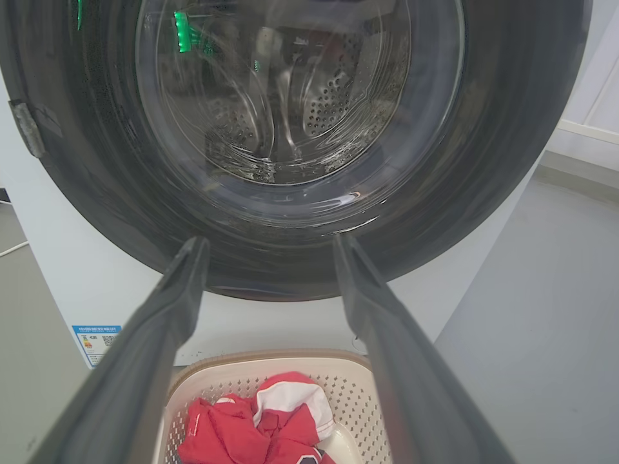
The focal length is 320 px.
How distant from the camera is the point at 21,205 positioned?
1.027ft

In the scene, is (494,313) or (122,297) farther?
(494,313)

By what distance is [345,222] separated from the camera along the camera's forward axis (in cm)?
38.2

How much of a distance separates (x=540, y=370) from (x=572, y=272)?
0.439 metres

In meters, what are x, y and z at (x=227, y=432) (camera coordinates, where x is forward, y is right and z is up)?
(0.377, -0.099, -0.243)

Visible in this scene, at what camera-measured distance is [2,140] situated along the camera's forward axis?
0.271 m

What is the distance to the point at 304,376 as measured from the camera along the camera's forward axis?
18.15 inches

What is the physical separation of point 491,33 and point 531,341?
0.693 metres

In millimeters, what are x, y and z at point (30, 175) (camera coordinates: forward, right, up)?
(294, -283, 57)

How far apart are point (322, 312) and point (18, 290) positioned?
68.3cm

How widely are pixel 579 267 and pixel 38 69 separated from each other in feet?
4.217

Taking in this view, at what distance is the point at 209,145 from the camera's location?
1.148 ft

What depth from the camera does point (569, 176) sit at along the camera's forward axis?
1.496 m

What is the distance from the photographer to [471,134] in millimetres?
329

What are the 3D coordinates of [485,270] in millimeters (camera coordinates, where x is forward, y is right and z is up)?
(898, 478, -105)

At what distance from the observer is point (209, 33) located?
29.1 centimetres

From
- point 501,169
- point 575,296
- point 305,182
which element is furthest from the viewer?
point 575,296

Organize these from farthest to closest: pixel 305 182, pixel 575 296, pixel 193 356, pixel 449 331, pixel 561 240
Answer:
pixel 561 240 > pixel 575 296 > pixel 449 331 > pixel 193 356 > pixel 305 182

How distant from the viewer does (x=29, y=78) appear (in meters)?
0.222

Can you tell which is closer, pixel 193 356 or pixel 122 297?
pixel 122 297

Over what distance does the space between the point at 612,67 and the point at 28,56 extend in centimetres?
203.7

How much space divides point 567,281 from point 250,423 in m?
0.953

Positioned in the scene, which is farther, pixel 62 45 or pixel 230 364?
pixel 230 364
